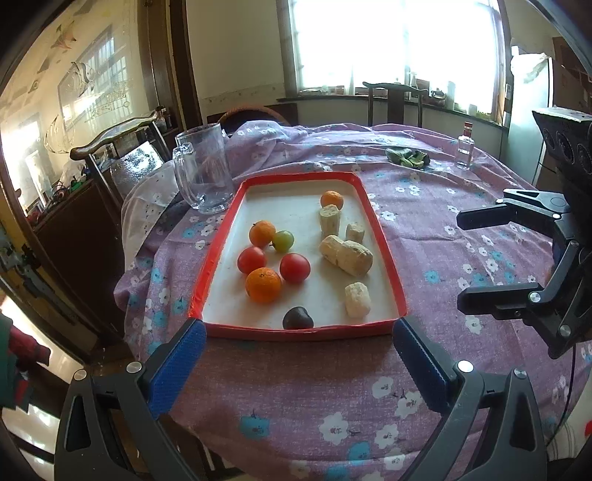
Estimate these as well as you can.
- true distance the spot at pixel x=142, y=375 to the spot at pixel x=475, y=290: 16.3 cm
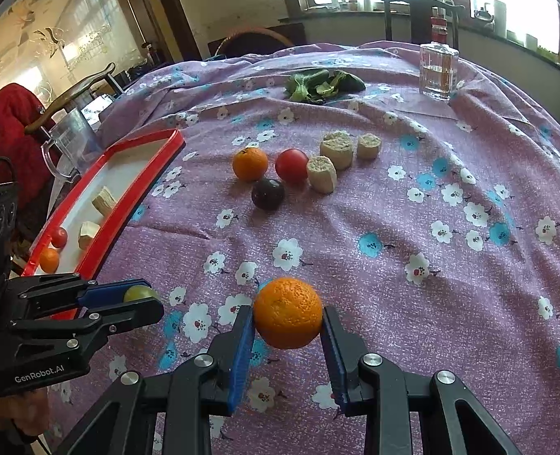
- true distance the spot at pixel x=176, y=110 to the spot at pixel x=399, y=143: 43.9 cm
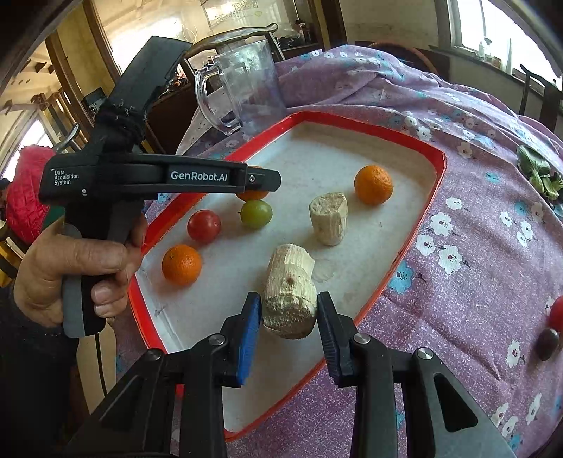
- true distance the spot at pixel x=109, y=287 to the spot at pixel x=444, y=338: 22.7 cm
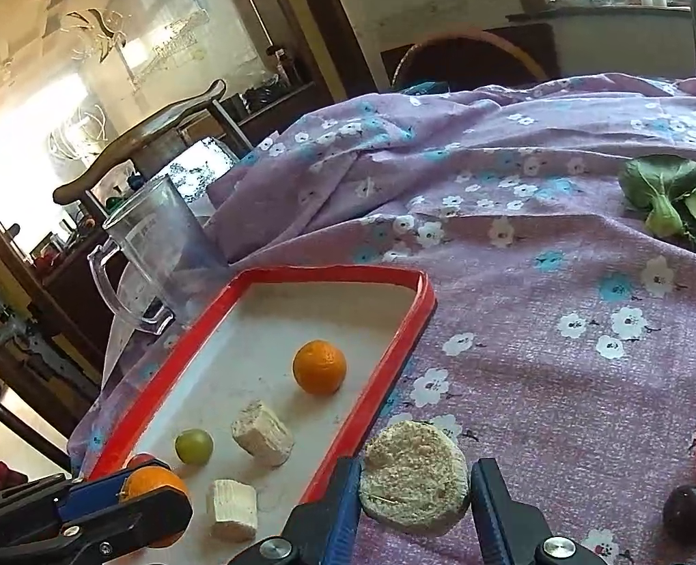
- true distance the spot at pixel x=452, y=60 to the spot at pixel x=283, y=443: 173.5 cm
